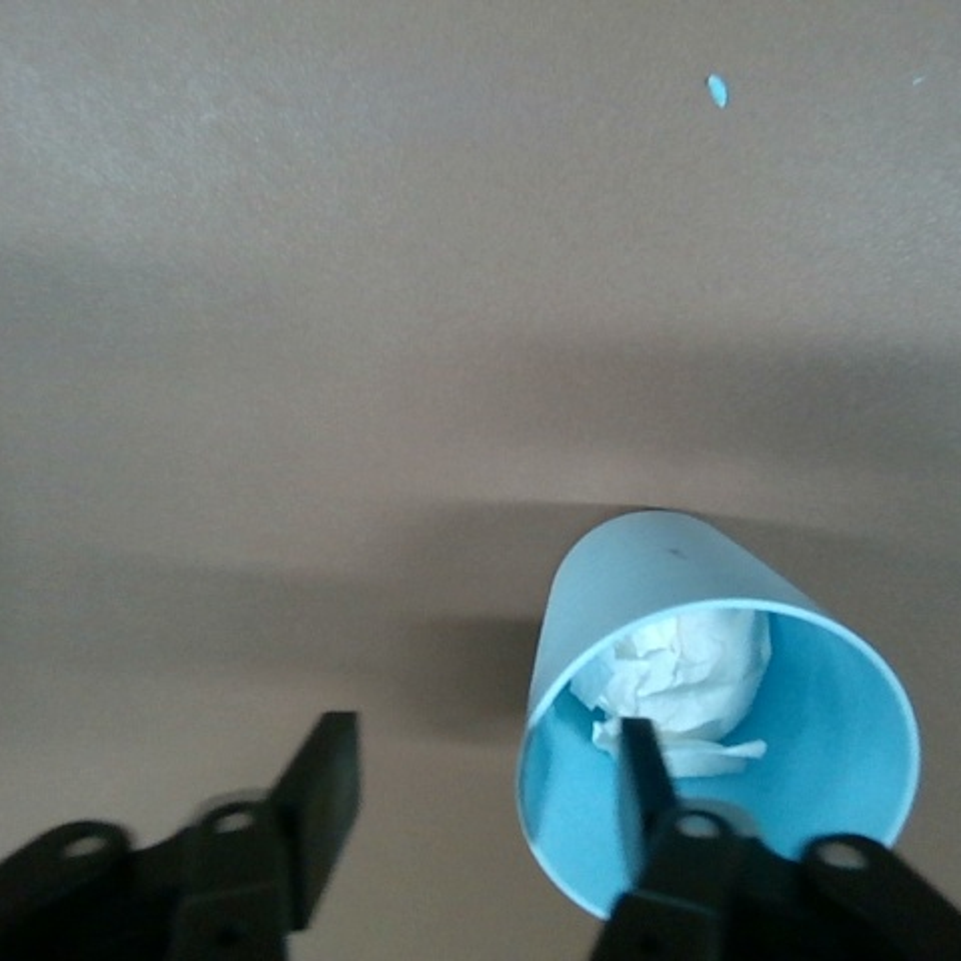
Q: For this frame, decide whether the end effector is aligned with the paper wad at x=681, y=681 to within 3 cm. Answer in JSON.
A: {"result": false}
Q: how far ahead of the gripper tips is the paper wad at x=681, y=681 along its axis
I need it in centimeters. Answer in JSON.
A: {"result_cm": 2.9}
